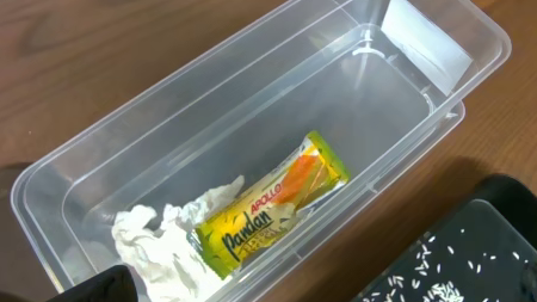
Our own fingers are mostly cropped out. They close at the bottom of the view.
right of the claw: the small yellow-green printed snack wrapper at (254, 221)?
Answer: No
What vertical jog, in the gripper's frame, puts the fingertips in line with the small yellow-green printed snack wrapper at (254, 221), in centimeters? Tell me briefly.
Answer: The gripper should go 9.8 centimeters down.
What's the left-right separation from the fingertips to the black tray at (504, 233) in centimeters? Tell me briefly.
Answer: It comes to 15.4 centimeters right.
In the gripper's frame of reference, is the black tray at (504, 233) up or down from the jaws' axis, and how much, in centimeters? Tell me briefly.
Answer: It's 12.0 centimeters down in the gripper's frame.
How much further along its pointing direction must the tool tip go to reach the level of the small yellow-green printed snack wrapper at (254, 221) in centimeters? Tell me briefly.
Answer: Around 18.0 centimeters to go.
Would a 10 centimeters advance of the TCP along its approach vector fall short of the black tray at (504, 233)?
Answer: Yes
